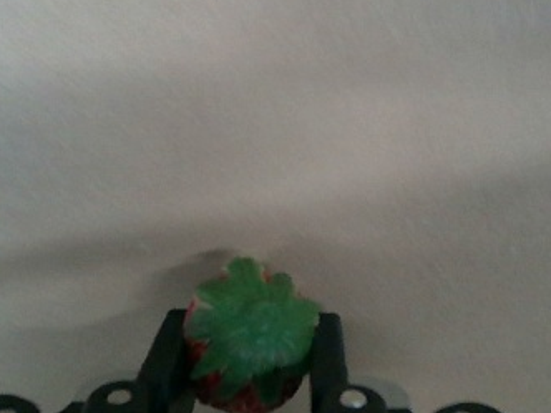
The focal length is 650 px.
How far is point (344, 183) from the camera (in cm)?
15.6
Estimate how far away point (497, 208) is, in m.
0.158
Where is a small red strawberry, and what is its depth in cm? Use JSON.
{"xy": [248, 322], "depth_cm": 14.0}
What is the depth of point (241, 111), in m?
0.153
